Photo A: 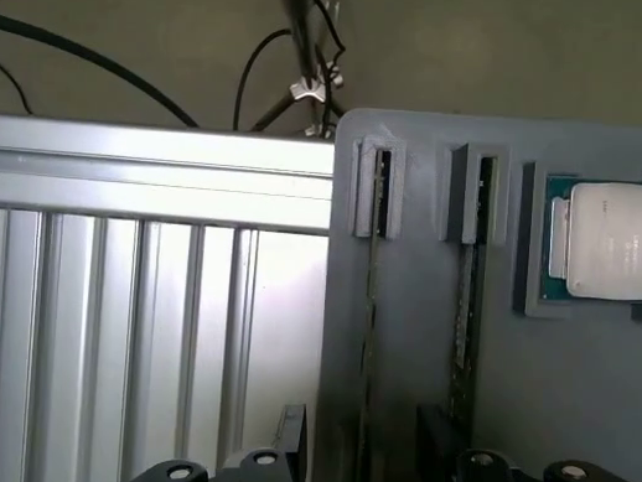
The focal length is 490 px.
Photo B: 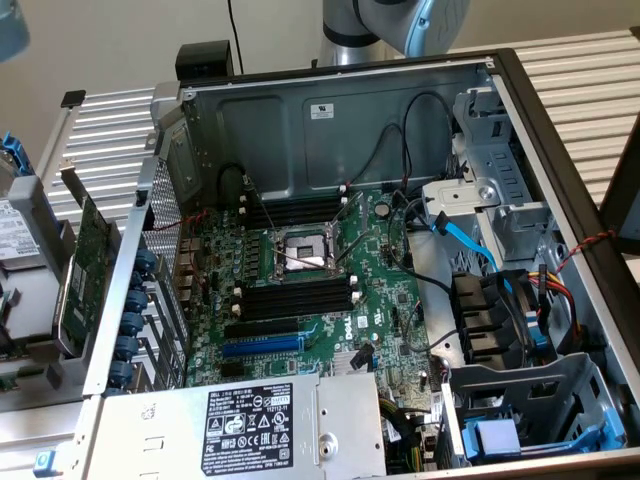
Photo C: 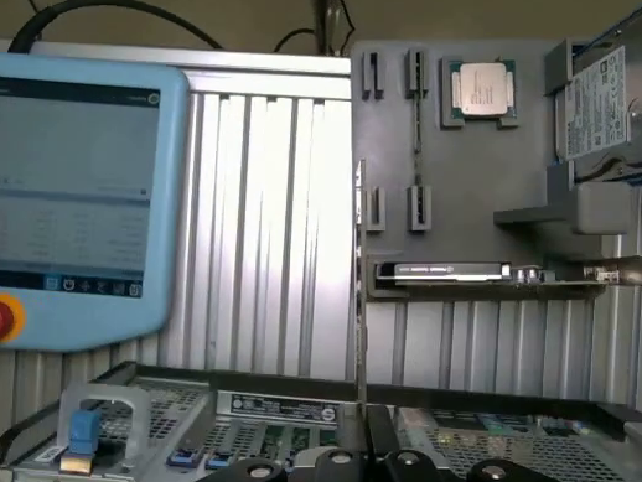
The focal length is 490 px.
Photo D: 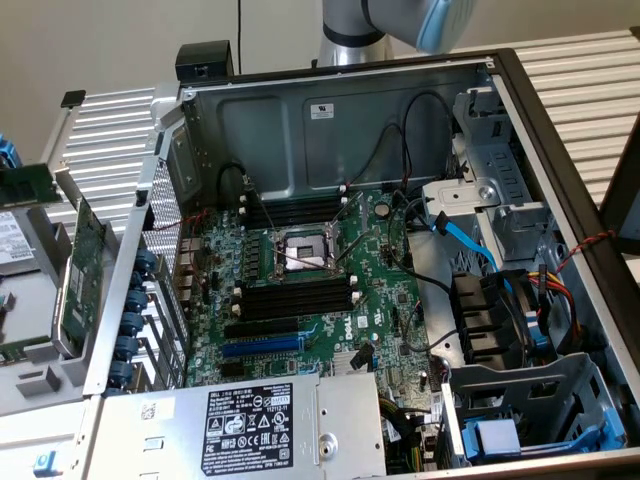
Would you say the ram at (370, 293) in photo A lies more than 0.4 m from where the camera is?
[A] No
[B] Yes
A
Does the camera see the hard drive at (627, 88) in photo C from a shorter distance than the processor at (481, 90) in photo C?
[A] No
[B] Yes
B
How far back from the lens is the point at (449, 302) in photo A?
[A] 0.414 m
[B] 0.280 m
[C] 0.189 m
C
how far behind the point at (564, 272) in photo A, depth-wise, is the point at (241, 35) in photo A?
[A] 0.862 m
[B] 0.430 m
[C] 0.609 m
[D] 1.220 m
A
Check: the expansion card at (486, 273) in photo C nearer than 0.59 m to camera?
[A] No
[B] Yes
B
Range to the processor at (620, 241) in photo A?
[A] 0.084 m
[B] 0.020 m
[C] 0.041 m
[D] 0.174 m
D
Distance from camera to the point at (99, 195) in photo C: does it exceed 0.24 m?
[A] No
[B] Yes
B
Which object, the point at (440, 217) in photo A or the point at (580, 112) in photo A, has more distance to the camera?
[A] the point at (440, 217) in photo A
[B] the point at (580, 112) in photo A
B
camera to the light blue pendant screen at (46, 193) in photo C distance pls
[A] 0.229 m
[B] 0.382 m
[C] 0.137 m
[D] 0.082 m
B
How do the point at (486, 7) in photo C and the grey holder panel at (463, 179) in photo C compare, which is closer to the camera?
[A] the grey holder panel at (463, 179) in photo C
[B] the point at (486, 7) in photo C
A
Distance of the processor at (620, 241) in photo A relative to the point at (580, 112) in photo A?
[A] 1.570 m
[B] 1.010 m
B
